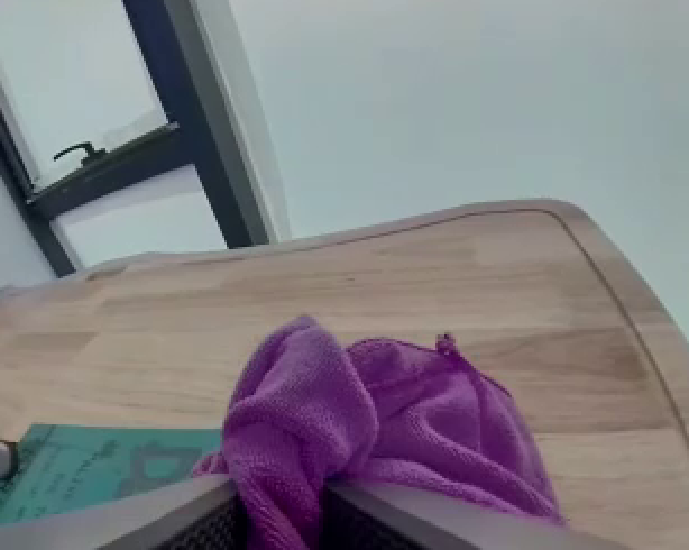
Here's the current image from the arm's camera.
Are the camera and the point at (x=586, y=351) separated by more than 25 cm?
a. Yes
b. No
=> b
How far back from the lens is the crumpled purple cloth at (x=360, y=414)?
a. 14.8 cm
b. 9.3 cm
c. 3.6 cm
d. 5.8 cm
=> b
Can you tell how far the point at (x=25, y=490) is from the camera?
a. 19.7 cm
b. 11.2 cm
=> b
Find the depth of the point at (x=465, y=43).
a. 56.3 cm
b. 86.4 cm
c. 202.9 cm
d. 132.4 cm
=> a
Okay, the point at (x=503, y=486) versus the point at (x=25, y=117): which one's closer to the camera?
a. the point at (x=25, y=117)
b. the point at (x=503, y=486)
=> b
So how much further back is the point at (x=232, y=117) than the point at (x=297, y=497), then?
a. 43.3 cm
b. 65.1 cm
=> b
